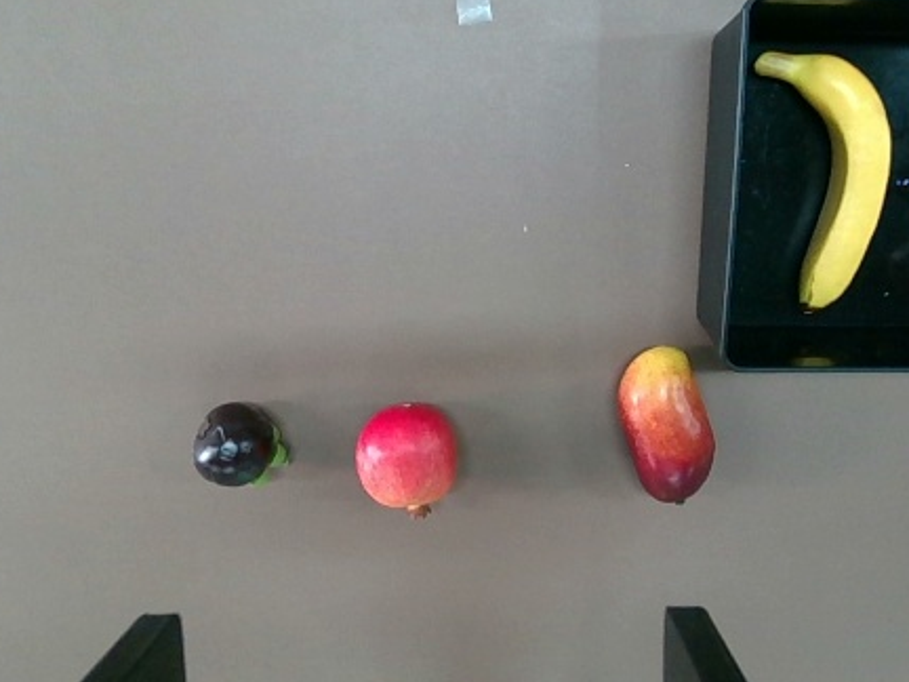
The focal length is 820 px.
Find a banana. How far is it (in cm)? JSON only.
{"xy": [836, 89], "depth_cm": 56.5}
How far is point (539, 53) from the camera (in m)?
0.59
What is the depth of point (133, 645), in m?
0.14
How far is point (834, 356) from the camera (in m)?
0.56
